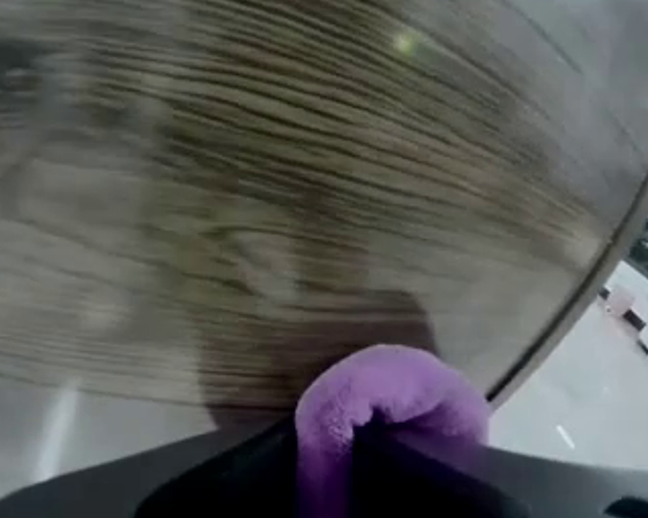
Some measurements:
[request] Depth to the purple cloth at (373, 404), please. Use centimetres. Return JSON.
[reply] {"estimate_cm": 8.6}
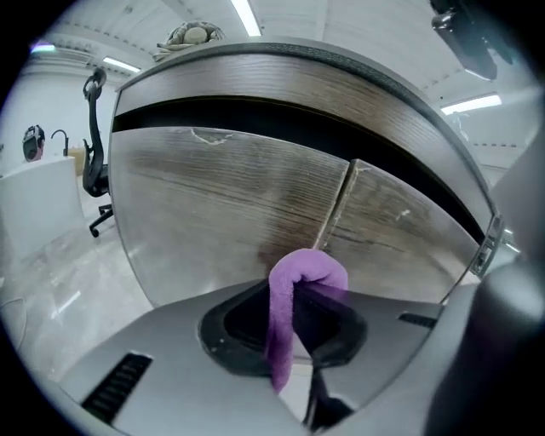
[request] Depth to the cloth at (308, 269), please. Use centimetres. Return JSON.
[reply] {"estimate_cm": 9.1}
